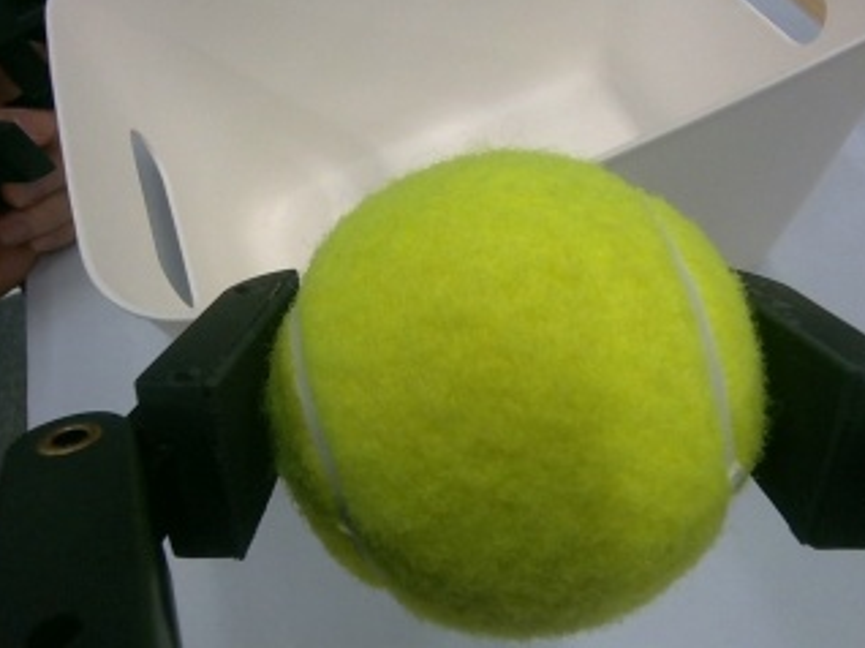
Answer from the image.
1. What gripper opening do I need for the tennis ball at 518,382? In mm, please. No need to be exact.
59 millimeters
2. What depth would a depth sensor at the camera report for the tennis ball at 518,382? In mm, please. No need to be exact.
64 millimeters
